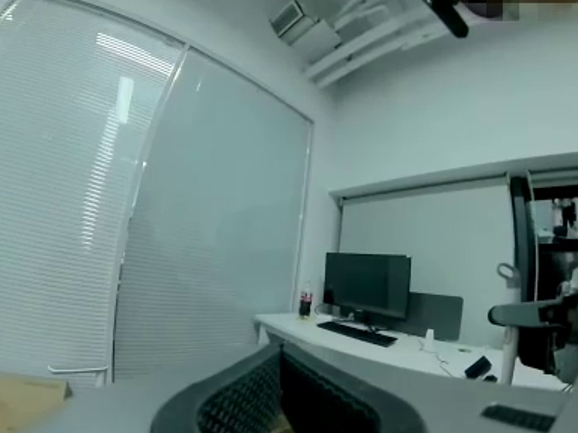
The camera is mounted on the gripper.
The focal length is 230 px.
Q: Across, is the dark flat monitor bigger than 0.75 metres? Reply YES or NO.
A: NO.
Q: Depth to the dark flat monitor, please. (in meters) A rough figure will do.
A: 1.3
